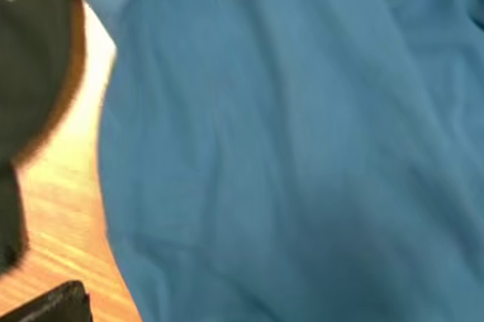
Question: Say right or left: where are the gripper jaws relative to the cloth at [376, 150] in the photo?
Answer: Left

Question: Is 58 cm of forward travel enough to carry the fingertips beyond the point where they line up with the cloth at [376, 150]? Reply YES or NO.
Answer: YES

